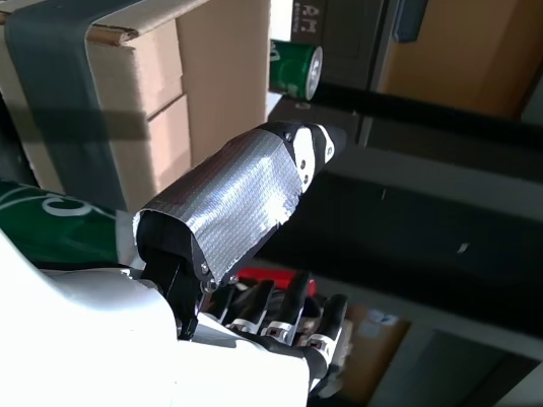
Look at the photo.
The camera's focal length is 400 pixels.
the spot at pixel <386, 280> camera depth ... 302.6 cm
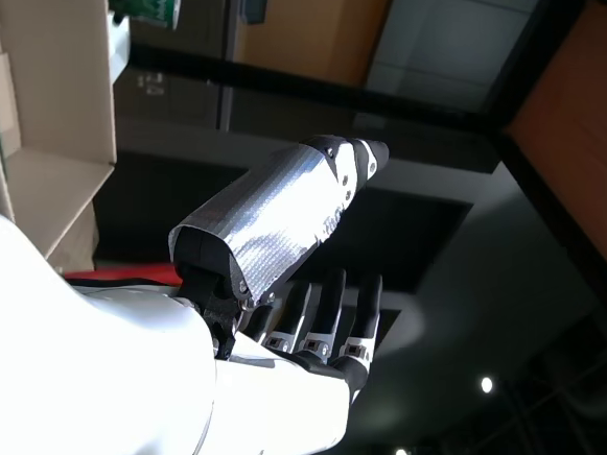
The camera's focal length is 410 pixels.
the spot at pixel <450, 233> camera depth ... 285.9 cm
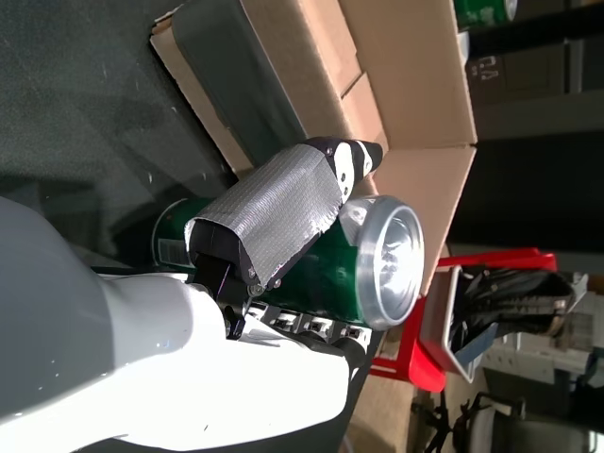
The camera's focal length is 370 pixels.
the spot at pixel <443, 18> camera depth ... 29.7 cm
